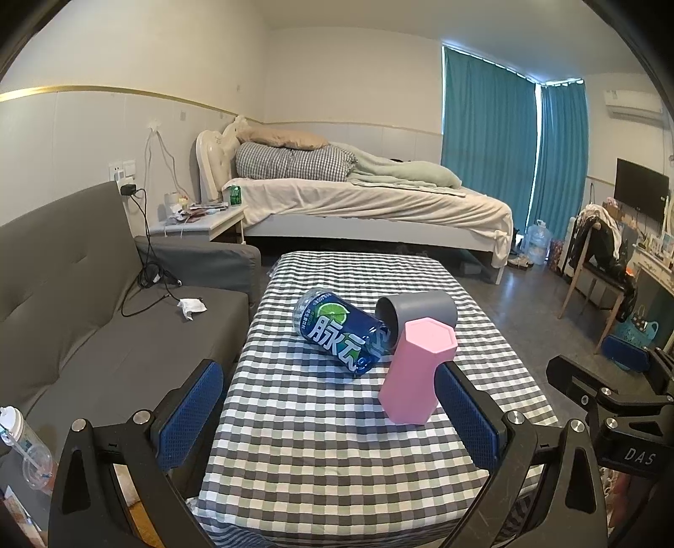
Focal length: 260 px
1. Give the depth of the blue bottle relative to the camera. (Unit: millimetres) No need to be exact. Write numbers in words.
Two hundred seventy-eight millimetres
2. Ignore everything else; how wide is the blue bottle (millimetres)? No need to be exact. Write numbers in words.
Fifty-nine millimetres
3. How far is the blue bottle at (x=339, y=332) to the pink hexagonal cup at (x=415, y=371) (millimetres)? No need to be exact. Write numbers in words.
Ninety-nine millimetres
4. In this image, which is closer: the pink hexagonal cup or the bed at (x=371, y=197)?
The pink hexagonal cup
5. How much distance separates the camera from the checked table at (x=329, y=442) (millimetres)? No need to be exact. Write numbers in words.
Two hundred eleven millimetres
